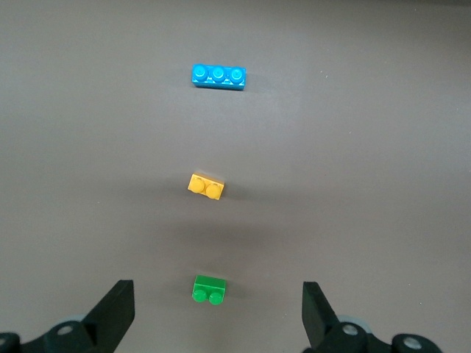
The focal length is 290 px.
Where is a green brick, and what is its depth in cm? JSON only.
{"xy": [210, 289], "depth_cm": 56.8}
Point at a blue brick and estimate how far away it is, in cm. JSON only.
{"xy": [218, 76], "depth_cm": 49.6}
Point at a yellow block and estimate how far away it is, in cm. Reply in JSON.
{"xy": [207, 186], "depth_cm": 53.3}
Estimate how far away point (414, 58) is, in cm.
54.7
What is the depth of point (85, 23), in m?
0.52
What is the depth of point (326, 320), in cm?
11.5
